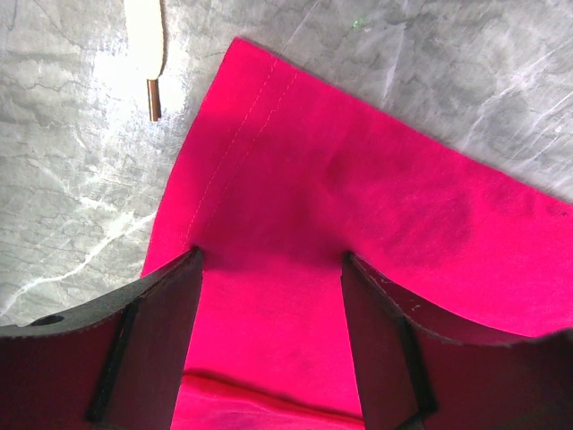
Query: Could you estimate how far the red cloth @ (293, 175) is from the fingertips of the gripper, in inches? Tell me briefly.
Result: Estimated at 1.6 in.
